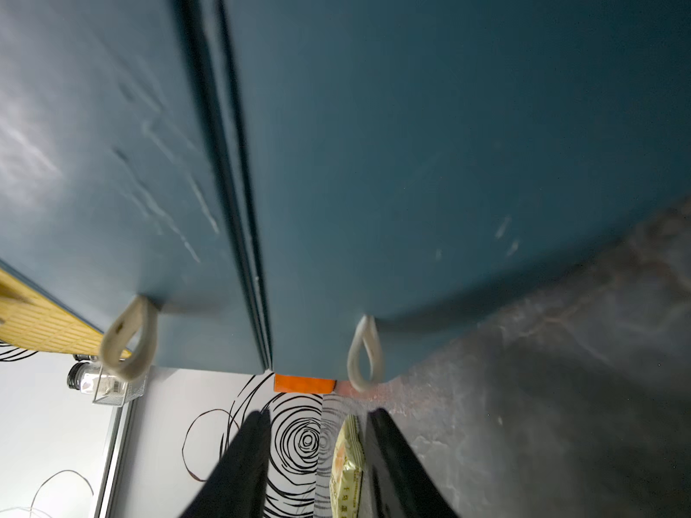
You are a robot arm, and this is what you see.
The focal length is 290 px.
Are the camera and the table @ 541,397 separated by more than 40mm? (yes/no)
yes
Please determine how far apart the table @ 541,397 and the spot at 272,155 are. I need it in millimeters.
81mm
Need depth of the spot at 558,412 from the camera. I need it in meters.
0.071m
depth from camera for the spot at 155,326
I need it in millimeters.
88mm
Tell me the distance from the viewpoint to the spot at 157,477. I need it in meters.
0.527m
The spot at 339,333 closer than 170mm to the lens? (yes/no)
yes
